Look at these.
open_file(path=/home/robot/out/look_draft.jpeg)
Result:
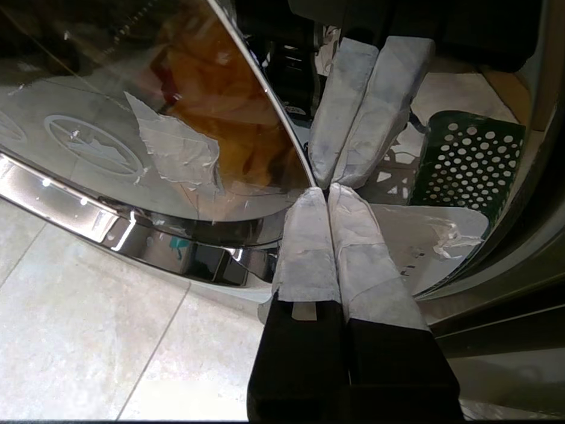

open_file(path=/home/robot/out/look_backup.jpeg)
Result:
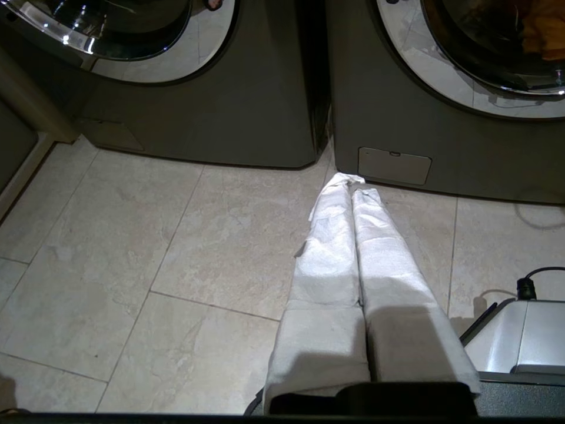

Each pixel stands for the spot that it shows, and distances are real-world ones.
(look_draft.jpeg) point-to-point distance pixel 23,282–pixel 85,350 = 22 cm.
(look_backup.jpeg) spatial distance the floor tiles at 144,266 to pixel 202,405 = 43 cm.
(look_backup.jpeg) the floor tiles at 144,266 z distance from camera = 114 cm.
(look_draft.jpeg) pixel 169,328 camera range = 82 cm.
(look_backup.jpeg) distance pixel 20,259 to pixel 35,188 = 27 cm.
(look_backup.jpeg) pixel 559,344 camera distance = 49 cm.
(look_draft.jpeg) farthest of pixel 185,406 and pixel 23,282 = Pixel 23,282.
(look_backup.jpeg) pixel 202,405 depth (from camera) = 90 cm.
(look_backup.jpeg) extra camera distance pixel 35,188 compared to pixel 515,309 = 87 cm.
